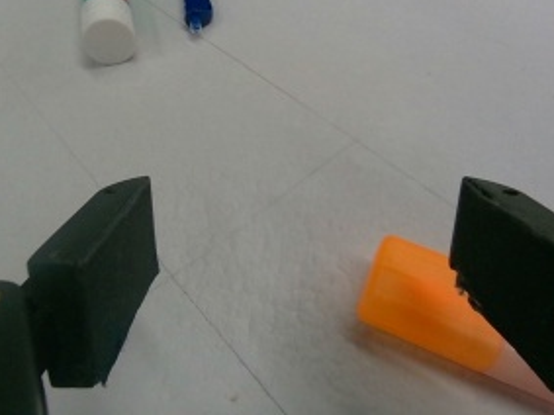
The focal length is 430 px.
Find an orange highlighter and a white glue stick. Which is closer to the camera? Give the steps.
Orange highlighter: at (414, 306), depth ≈ 11.5 cm
White glue stick: at (108, 40), depth ≈ 20.7 cm
Comparison: 11.5 < 20.7
Closer: orange highlighter
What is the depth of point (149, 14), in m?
0.248
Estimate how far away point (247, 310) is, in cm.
13.5
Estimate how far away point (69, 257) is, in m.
0.064
